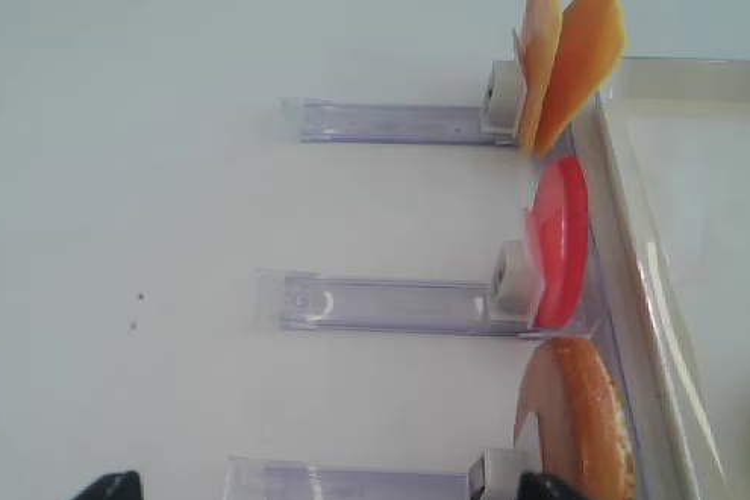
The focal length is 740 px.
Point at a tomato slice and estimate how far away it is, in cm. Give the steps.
Location: (558, 212)
Edges: (556, 160), (565, 323)
Apparent size = sqrt((565 - 556)^2 + (323 - 160)^2) = 163 px
Actual size ≈ 7.6 cm
Depth = focal length * actual size / apparent size = 740 * 7.6 / 163 = 34.5 cm
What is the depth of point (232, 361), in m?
0.376
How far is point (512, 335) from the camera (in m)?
0.385
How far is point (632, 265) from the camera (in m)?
0.403
